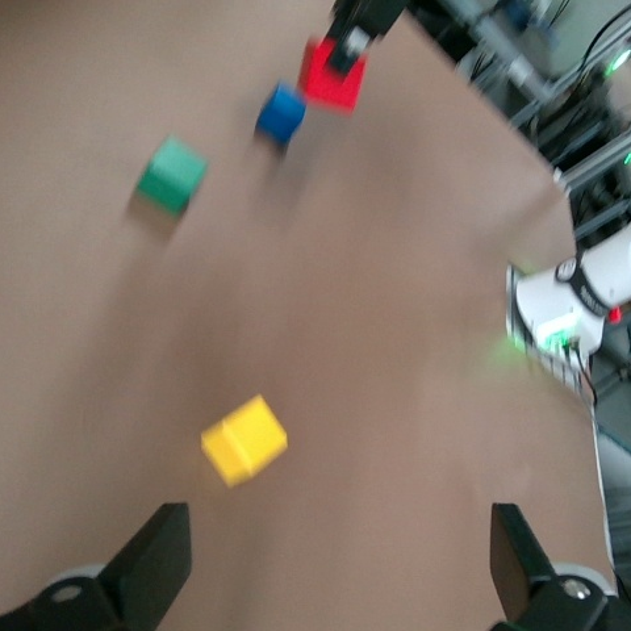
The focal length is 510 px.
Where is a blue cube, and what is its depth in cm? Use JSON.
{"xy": [279, 113], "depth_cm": 72.1}
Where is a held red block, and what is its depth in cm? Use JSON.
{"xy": [333, 74], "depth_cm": 55.8}
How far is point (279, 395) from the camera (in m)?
0.569
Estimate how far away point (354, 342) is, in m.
0.683
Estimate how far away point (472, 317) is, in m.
0.902
